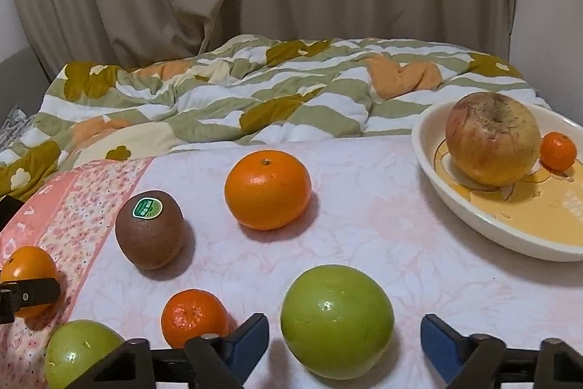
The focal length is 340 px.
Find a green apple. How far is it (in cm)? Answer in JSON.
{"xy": [337, 321], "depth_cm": 13.2}
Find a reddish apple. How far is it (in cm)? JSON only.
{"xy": [493, 137], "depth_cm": 20.1}
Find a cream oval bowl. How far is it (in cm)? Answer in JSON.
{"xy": [532, 215], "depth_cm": 22.2}
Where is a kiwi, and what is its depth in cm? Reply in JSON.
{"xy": [150, 230], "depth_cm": 19.1}
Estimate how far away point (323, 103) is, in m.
0.641
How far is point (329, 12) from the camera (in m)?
1.134
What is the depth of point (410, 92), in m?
0.770
